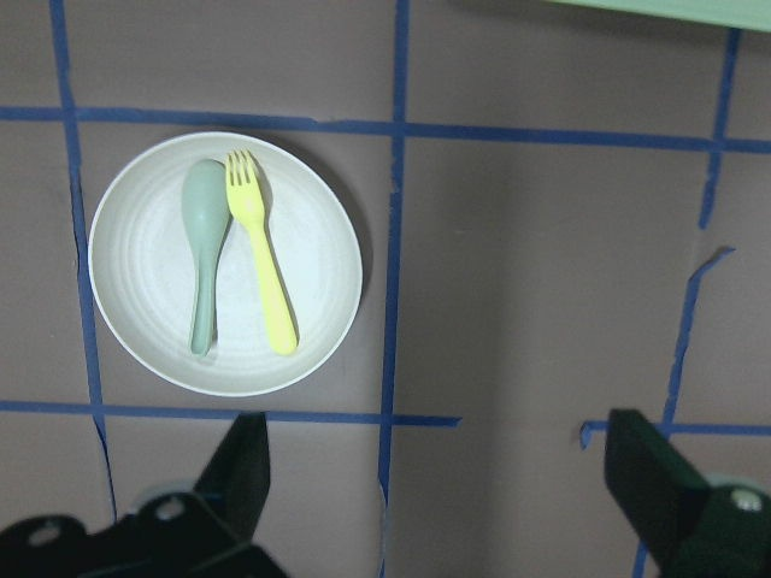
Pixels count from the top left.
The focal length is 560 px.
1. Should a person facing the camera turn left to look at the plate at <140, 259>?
no
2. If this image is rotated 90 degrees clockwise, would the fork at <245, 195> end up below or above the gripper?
above
